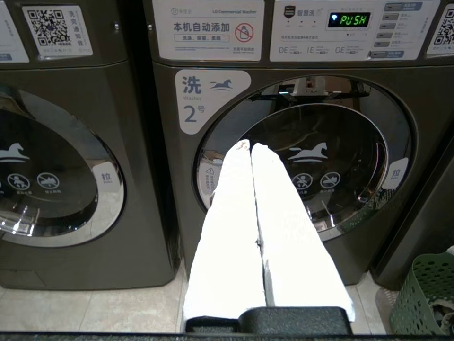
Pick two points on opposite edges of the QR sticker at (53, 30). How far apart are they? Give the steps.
True span ≈ 9.8 cm
Endpoints: (31, 31), (86, 29)
Apparent span = √((86 − 31)² + (31 − 29)²) = 55 px
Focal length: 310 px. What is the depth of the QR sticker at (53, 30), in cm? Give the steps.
Distance from the camera = focal length × true span ÷ apparent span = 310 × 9.8 ÷ 55 = 55.2 cm
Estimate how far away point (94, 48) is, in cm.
58.7
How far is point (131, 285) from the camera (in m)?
1.16
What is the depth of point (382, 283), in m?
1.17
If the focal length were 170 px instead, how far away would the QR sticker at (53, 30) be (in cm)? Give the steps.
Distance from the camera = focal length × true span ÷ apparent span = 170 × 9.8 ÷ 55 = 30.3 cm
